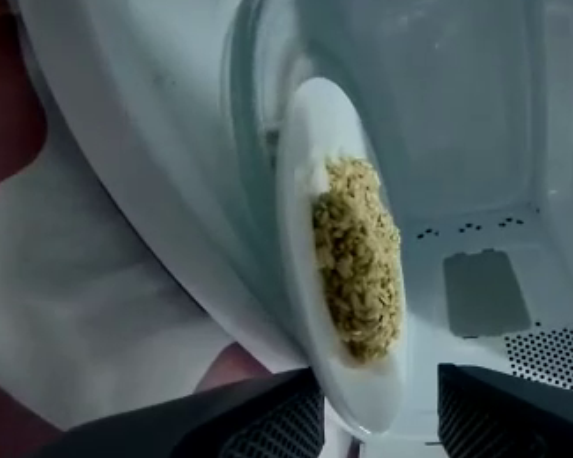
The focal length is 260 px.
**I want to know how far the spot at pixel <453, 407> is from the camera. Use inches. Answer in a sentence.**
The camera is separated from the spot at pixel <453, 407> by 3 inches.

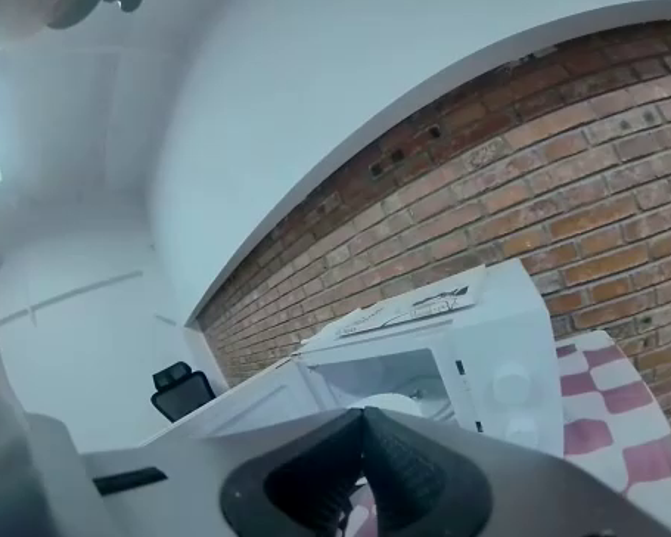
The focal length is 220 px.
**I want to know how far the microwave located at <493, 347> is from the camera. Use inches. Answer in a sentence.**
The camera is separated from the microwave located at <493, 347> by 7 inches.

